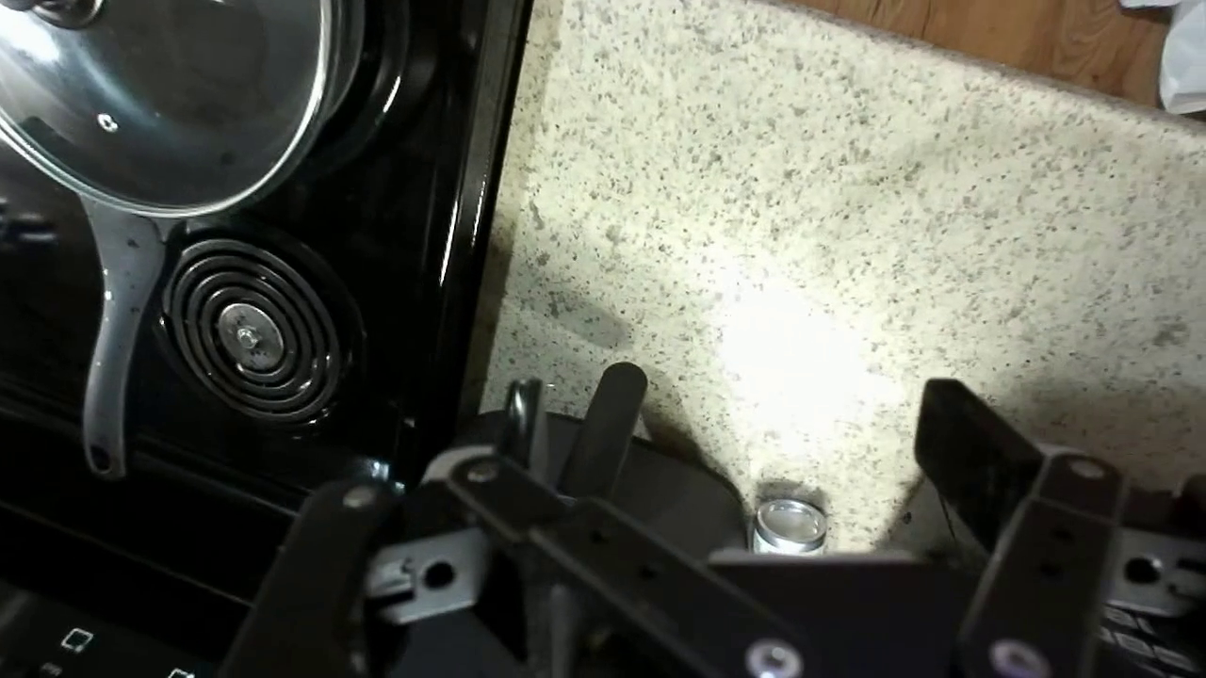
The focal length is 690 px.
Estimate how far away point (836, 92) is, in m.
0.403
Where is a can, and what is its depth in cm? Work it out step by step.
Location: (789, 528)
Edge pixels: (753, 524), (826, 529)
Size in the image = √((826 − 753)² + (529 − 524)²) = 73 px
Real size ≈ 5.5 cm
Distance = focal length × real size ÷ size in the image = 690 × 5.5 ÷ 73 = 52.0 cm
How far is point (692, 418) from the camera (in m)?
0.521
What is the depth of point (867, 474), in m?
0.506
